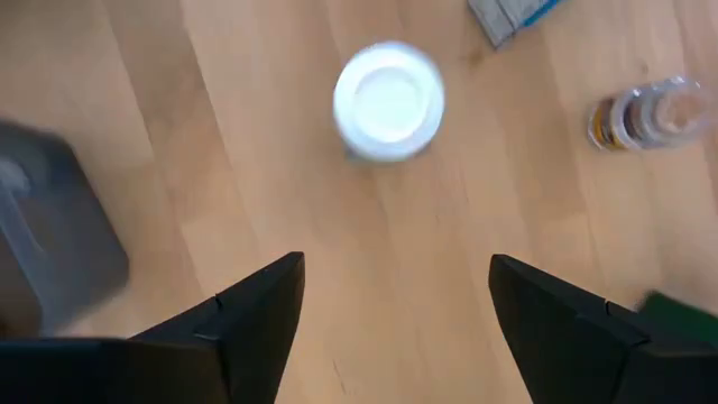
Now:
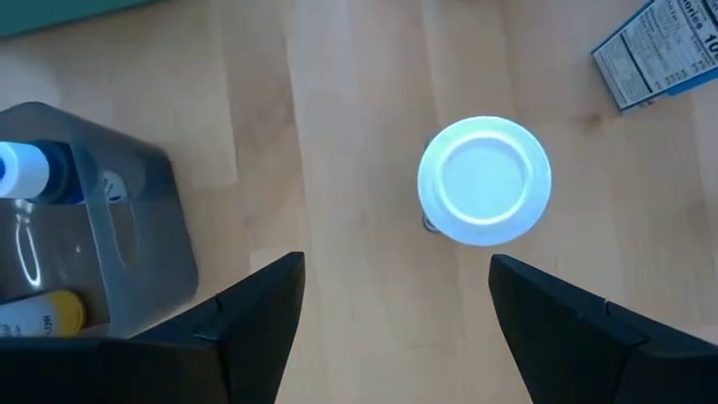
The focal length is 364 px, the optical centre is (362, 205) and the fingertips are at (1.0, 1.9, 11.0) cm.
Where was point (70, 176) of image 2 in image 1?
out of view
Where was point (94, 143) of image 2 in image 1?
out of view
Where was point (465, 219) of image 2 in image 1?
[378, 140]
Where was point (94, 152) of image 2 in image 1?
out of view
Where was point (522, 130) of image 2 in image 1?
[414, 57]
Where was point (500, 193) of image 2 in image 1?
[403, 116]
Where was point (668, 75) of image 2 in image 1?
[522, 9]
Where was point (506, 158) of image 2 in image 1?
[404, 84]
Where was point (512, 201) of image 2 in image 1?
[413, 122]
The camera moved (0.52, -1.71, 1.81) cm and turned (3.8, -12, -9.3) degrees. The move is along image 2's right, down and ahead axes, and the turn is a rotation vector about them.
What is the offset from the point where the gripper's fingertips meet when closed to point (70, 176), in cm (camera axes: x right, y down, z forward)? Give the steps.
In image 1: out of view, so can't triangulate
Depth by eye ~ 19.1 cm
Right of the camera ~ -15.5 cm
Down from the camera ~ -1.5 cm
From the fingertips = (right, down, depth) - fingertips = (-15.5, -1.5, 19.1) - (1.0, 1.9, 11.0) = (-16.5, -3.4, 8.1) cm
Between the fingers? no
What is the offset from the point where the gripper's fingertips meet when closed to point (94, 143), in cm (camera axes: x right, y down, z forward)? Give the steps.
In image 1: out of view, so can't triangulate
Depth by eye ~ 19.9 cm
Right of the camera ~ -14.8 cm
Down from the camera ~ -3.5 cm
From the fingertips = (right, down, depth) - fingertips = (-14.8, -3.5, 19.9) - (1.0, 1.9, 11.0) = (-15.8, -5.4, 8.9) cm
Between the fingers? no
